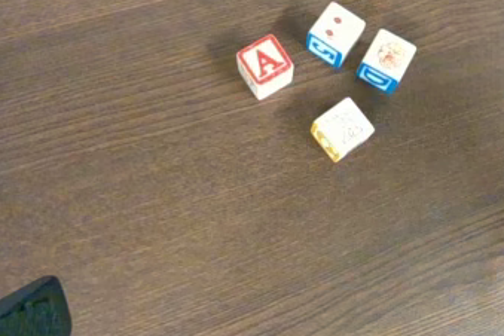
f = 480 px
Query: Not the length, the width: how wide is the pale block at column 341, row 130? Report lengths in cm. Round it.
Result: 4 cm
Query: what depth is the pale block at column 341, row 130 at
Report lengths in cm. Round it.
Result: 33 cm
